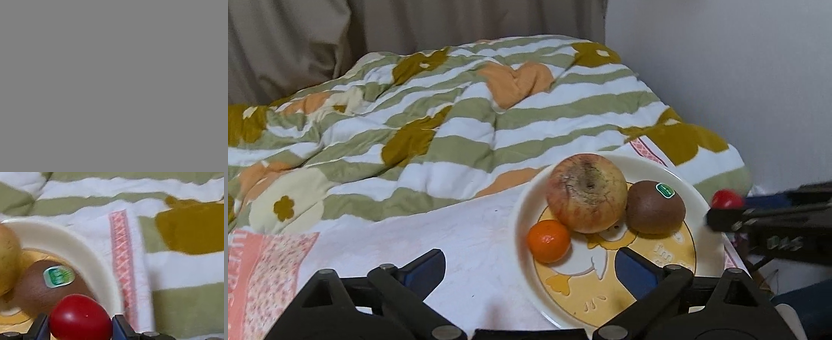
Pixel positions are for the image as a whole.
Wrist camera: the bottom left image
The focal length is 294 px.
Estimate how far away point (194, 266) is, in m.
0.40
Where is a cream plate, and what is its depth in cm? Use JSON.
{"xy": [86, 254], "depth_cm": 25.9}
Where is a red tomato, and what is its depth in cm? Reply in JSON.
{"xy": [81, 327], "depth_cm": 13.4}
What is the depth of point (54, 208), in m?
0.63
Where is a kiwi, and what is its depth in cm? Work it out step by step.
Location: (53, 283)
Opposite edges: (13, 297), (80, 275)
Span in the image = sqrt((80 - 13)^2 + (297 - 275)^2) = 71 px
Physical span: about 5.9 cm
Distance from the camera = focal length * physical span / span in the image = 294 * 5.9 / 71 = 24.4 cm
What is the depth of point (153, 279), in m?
0.42
